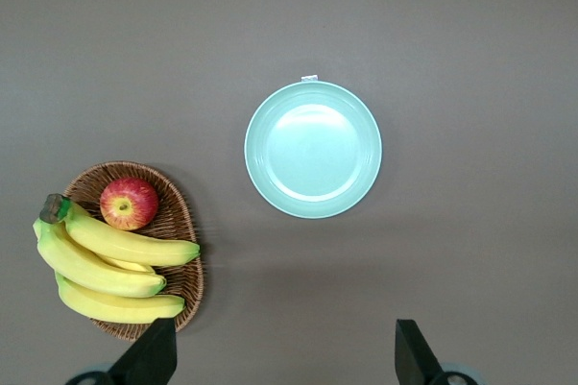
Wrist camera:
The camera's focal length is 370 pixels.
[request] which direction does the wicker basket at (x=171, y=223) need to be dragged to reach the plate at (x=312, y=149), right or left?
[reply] Right
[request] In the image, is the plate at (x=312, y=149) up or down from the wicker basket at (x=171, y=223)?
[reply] Up
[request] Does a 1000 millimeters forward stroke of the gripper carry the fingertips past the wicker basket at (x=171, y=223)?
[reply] Yes
